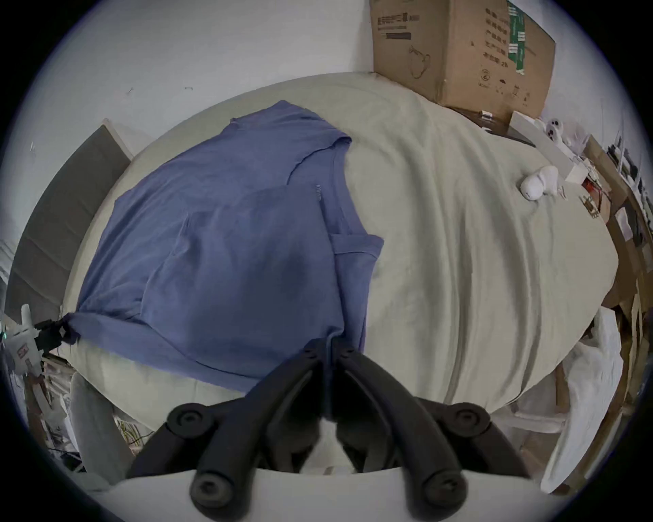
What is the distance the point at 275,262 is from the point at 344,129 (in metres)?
0.25

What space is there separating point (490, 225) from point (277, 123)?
16.05 inches

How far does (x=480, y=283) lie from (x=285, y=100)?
2.029 ft

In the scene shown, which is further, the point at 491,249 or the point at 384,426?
the point at 491,249

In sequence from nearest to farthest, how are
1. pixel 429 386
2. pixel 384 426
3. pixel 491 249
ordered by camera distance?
pixel 384 426 < pixel 429 386 < pixel 491 249

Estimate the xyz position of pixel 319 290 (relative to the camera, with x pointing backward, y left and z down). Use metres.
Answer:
(-0.164, 0.006, 0.025)

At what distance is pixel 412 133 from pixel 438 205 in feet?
0.57

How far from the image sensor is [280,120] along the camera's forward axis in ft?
1.08

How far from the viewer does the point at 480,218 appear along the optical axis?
0.537 feet

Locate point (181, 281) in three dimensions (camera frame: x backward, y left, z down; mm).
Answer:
(-189, 175, 25)

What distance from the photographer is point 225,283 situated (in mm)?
182

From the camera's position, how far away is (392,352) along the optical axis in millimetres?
137

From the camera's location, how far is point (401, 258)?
16.7cm

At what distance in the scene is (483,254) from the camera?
0.488 feet

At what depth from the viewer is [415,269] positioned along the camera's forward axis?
161mm

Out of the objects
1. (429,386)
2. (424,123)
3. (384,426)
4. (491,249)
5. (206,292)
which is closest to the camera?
(384,426)

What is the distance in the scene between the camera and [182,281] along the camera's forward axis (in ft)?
0.62

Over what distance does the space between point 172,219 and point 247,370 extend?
0.808 ft

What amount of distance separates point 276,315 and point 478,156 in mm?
369

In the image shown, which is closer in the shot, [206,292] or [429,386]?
[429,386]

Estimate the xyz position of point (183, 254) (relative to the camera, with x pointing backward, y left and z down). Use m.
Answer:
(-0.199, 0.179, -0.009)

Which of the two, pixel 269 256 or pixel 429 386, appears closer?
pixel 429 386

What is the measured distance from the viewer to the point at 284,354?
150 mm
